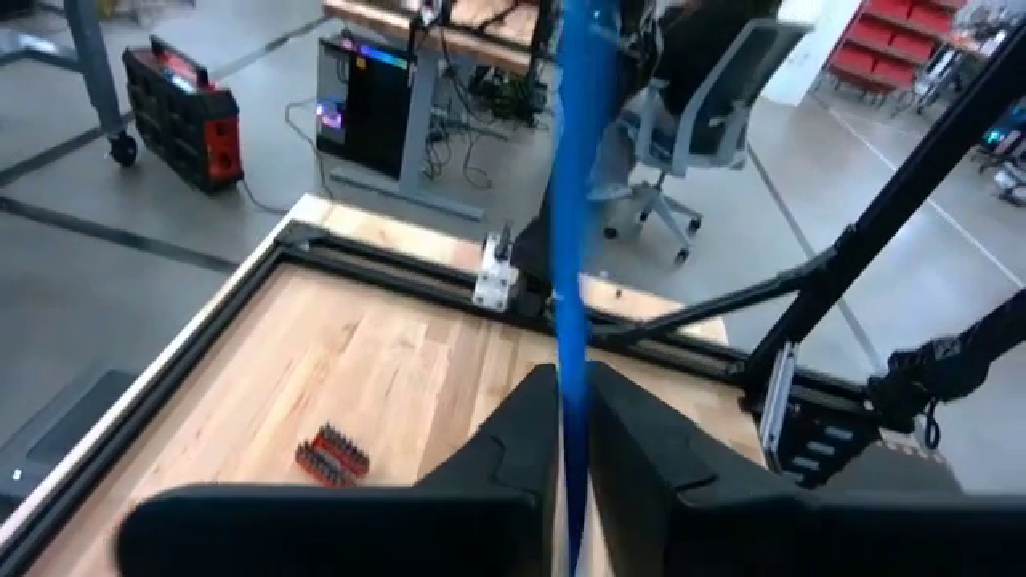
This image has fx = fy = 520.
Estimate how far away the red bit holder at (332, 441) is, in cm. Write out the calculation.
Actual span ≈ 6.6 cm
Edges: (317, 432), (368, 470)
Apparent span = √((368 − 317)² + (470 − 432)²) = 64 px
Distance = focal length × actual span / apparent span = 520 × 6.6 / 64 = 53.6 cm
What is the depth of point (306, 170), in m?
2.355
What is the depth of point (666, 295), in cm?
232.8
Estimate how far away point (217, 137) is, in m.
1.939
